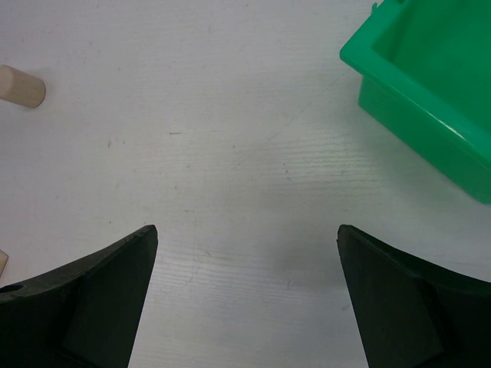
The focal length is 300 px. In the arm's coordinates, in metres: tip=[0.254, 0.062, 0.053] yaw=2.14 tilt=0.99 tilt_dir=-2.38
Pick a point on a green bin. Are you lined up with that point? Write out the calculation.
Green bin: pixel (430, 100)
Going straight down, the gripper lands at: (275, 221)
Offset right in the image ~ 0.079 m
Offset up in the image ~ 0.051 m
Image right, in the arm's axes = (cos(yaw), sin(yaw)) = (cos(2.14), sin(2.14)) = (-0.539, 0.842)
Image up, in the arm's axes = (-sin(yaw), cos(yaw)) = (-0.842, -0.539)
Move = offset right * image right + offset up * image up = 0.079 * (-0.539, 0.842) + 0.051 * (-0.842, -0.539) = (-0.086, 0.039) m
New position = tip + move = (0.254, 0.062) + (-0.086, 0.039) = (0.168, 0.101) m
Length of the move = sqrt((-0.086)**2 + 0.039**2) = 0.094 m
Lined up (within 0.02 m)? 0.094 >= 0.02, so no
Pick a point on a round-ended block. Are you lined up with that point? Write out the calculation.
Round-ended block: pixel (21, 86)
Going straight down, the gripper lands at: (275, 221)
Offset right in the image ~ -0.217 m
Offset up in the image ~ 0.112 m
Image right, in the arm's axes = (cos(yaw), sin(yaw)) = (cos(2.14), sin(2.14)) = (-0.539, 0.842)
Image up, in the arm's axes = (-sin(yaw), cos(yaw)) = (-0.842, -0.539)
Move = offset right * image right + offset up * image up = -0.217 * (-0.539, 0.842) + 0.112 * (-0.842, -0.539) = (0.023, -0.243) m
New position = tip + move = (0.254, 0.062) + (0.023, -0.243) = (0.277, -0.181) m
Length of the move = sqrt(0.023**2 + (-0.243)**2) = 0.244 m
Lined up (within 0.02 m)? 0.244 >= 0.02, so no
